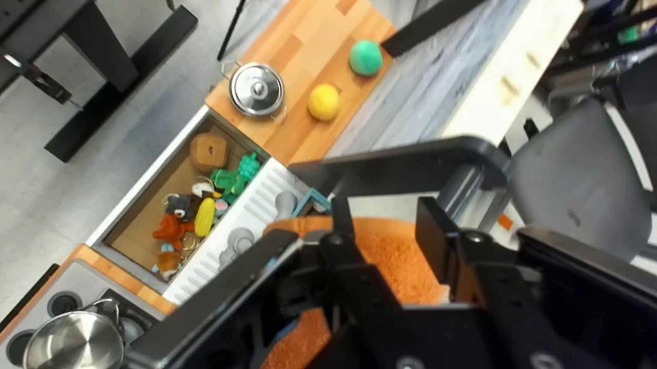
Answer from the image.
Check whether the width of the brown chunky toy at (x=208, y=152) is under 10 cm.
yes
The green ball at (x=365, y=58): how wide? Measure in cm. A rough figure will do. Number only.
7
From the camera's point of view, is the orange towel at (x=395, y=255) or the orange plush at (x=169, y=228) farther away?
orange plush
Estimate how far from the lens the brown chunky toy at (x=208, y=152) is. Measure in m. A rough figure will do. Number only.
0.72
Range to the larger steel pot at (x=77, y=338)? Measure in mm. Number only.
572
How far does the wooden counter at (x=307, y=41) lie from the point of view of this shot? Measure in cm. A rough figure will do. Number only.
75
